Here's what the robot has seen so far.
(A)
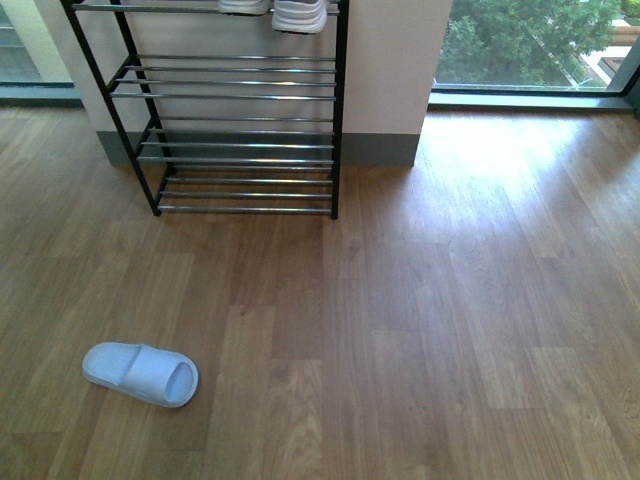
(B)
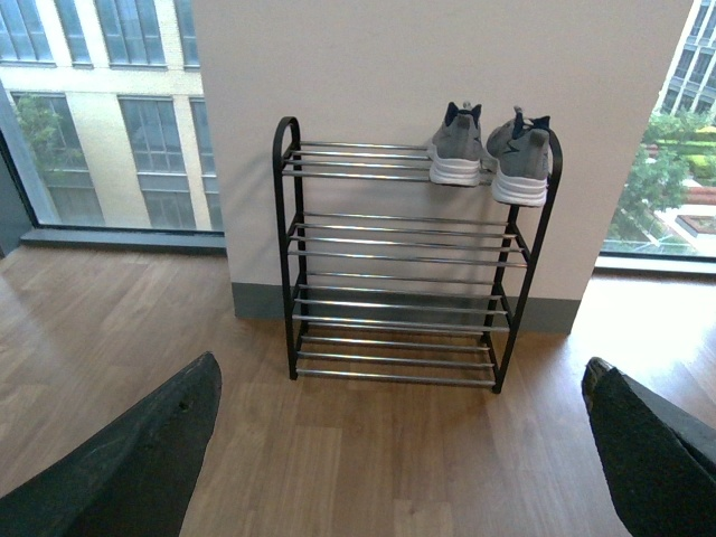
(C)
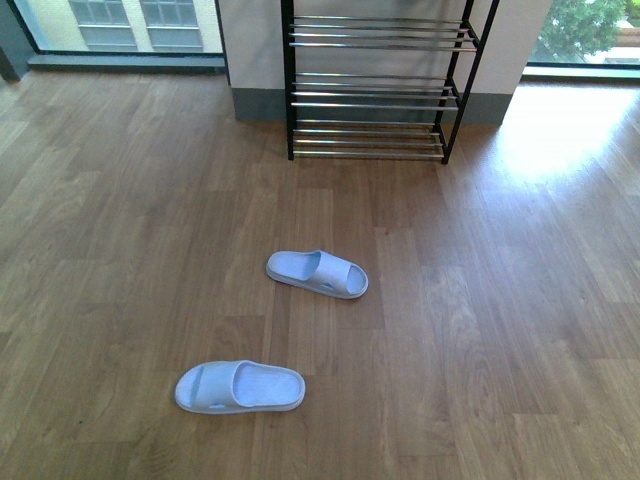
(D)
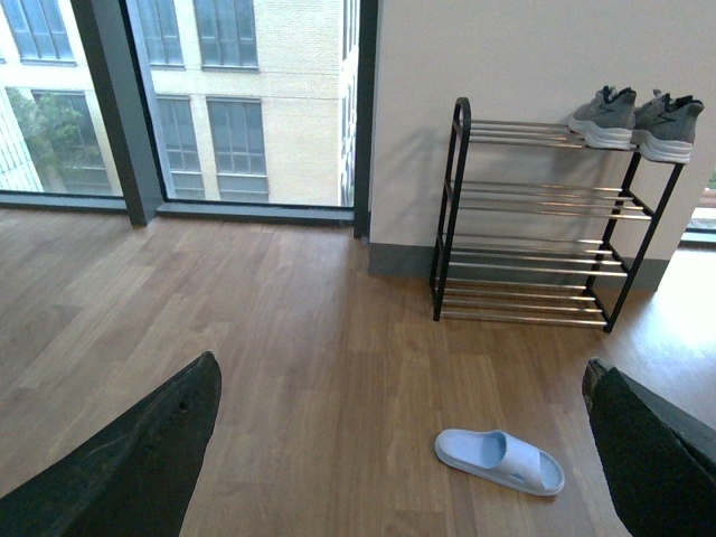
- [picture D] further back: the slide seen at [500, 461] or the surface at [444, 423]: surface at [444, 423]
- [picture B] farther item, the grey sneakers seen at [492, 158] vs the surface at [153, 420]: grey sneakers seen at [492, 158]
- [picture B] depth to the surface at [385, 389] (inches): 38.1
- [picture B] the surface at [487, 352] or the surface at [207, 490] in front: surface at [207, 490]
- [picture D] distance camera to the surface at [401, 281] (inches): 50.4
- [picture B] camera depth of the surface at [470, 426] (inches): 35.0
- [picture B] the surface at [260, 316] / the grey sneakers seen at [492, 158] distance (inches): 28.7
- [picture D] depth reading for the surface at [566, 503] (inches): 29.4
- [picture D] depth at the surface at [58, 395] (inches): 36.7
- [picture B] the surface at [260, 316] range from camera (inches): 46.7
